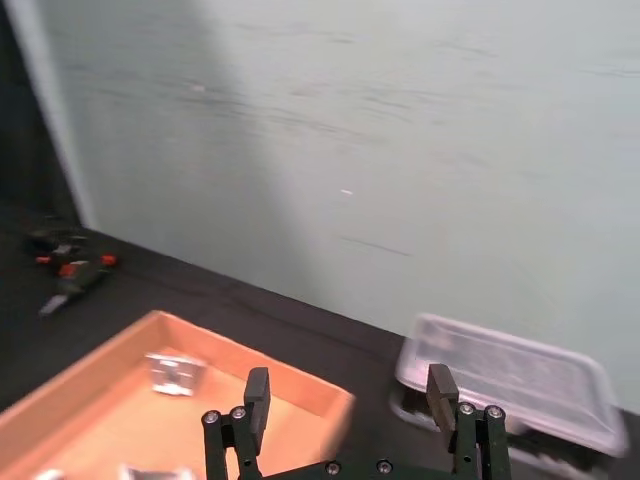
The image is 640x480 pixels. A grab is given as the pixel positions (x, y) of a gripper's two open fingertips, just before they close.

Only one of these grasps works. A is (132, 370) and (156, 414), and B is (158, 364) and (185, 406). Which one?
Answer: B

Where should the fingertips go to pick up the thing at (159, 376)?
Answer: [[134, 392], [217, 380]]

